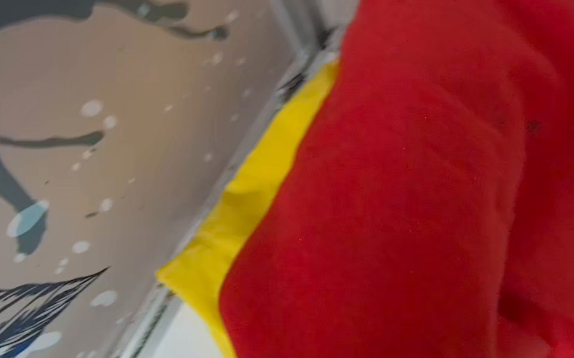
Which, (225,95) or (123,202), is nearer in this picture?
(123,202)

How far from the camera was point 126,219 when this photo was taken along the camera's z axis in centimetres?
38.5

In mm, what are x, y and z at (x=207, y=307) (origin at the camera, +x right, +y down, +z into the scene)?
(-66, 100, 354)

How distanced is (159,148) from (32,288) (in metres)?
0.142

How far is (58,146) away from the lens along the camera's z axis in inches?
11.67

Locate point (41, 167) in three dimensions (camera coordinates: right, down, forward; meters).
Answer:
(-0.174, -0.009, 0.294)

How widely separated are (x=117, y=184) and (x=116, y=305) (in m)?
0.137

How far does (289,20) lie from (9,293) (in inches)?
13.50

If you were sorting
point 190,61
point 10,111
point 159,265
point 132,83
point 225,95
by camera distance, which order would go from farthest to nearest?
point 159,265 → point 225,95 → point 190,61 → point 132,83 → point 10,111

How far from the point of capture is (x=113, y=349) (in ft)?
1.490

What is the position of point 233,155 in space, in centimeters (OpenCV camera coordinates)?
(-6.2, -2.8, 47.2)

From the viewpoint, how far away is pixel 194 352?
37.8 centimetres

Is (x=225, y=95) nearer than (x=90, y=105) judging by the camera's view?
No

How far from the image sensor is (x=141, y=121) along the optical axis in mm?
347

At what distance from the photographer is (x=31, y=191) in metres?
0.296

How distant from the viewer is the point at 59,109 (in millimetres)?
283

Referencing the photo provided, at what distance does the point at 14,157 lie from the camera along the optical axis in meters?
0.275

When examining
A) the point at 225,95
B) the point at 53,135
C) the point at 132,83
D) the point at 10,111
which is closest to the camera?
the point at 10,111

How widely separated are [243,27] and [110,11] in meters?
0.141

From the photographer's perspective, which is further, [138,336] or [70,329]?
[138,336]

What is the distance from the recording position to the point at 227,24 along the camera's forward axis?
14.64 inches

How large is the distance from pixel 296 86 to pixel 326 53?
1.96 inches

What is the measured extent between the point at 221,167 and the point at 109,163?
0.144m
